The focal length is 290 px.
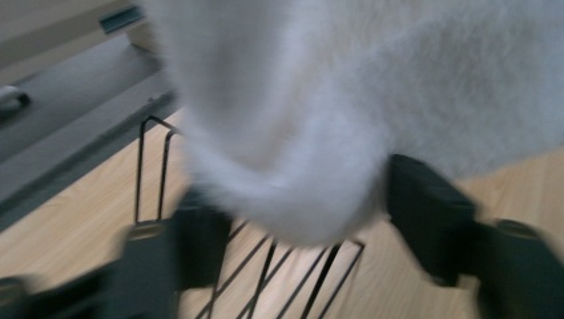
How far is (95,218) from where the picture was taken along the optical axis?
35.2 centimetres

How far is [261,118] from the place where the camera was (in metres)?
0.097

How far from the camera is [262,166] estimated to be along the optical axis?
0.096m

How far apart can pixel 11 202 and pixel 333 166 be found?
4.703 ft

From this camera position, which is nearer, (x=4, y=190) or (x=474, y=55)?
(x=474, y=55)

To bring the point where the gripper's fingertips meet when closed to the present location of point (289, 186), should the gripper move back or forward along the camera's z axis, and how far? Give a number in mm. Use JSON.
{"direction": "back", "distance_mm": 23}

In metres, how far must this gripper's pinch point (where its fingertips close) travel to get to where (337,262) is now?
0.227

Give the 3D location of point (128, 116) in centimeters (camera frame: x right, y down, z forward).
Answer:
(-73.8, -20.9, 137.7)

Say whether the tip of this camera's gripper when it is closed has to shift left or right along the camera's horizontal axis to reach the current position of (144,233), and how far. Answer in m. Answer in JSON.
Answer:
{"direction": "left", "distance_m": 0.041}

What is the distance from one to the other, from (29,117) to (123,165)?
1408mm

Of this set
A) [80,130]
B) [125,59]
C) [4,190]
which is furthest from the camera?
[125,59]

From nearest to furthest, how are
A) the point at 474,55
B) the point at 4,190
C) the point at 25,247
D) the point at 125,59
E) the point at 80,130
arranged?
1. the point at 474,55
2. the point at 25,247
3. the point at 4,190
4. the point at 80,130
5. the point at 125,59

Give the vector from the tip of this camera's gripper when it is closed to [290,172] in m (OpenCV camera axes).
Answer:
(-0.007, -0.003, -0.021)

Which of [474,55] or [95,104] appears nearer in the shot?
[474,55]

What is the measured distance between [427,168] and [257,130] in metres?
0.056

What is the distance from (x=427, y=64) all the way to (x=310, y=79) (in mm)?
37

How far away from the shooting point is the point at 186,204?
7.5cm

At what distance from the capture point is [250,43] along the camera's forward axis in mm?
89

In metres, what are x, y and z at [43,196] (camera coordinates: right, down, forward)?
(-0.911, 0.138, 1.091)

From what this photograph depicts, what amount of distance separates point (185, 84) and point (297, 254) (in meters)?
0.264

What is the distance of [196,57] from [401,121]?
70 millimetres

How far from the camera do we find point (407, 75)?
0.092m

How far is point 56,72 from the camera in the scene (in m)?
1.629

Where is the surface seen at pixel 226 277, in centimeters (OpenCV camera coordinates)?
(-5.8, 12.3, 30.1)

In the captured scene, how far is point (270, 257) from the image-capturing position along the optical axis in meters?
0.307

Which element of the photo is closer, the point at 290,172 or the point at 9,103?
the point at 290,172

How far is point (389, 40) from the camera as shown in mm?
90
